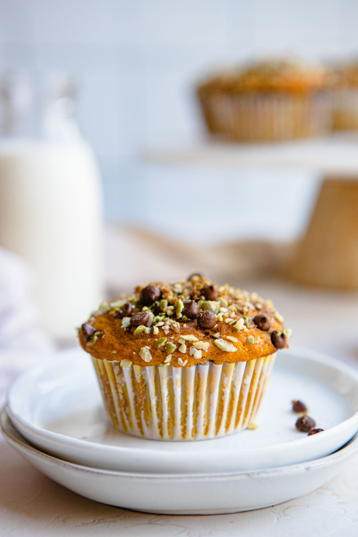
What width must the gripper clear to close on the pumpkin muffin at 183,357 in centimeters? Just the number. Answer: 7.0
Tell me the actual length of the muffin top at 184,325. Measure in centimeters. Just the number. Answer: 7.3
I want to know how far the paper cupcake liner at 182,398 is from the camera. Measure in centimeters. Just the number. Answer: 31.4
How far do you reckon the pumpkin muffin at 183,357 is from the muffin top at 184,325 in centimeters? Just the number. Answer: 1.3
